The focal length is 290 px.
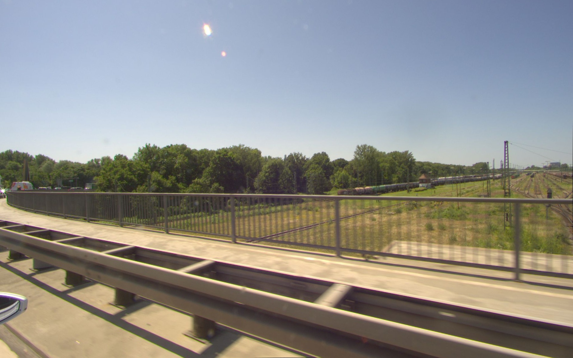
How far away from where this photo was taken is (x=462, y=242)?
4090 cm

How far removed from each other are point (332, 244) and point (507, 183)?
29589 mm

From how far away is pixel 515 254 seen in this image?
32460 mm

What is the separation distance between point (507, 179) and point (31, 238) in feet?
187

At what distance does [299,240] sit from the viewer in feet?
147

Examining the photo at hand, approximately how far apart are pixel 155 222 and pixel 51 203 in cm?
861

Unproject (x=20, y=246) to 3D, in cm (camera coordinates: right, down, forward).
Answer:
(-400, 89, 439)

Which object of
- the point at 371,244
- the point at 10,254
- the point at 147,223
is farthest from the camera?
the point at 371,244

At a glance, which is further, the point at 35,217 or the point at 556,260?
the point at 556,260

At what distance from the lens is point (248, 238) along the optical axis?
160 ft

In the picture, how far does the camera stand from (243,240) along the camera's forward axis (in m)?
48.1

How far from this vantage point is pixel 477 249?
34.2 metres

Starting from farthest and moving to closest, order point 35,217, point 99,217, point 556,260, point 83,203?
point 556,260, point 35,217, point 83,203, point 99,217

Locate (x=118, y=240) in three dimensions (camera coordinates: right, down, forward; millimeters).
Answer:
(-3867, 1240, 6739)

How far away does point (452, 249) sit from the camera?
37.4 meters

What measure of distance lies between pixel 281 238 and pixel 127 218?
40.0 meters

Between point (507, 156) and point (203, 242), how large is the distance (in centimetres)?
4922

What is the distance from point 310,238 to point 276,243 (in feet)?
19.4

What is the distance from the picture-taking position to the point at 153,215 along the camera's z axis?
775 centimetres

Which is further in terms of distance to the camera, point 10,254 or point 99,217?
point 99,217

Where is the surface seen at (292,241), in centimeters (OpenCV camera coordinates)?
(78, 826, 4395)

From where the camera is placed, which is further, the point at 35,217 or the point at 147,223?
the point at 35,217

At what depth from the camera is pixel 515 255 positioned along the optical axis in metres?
32.0
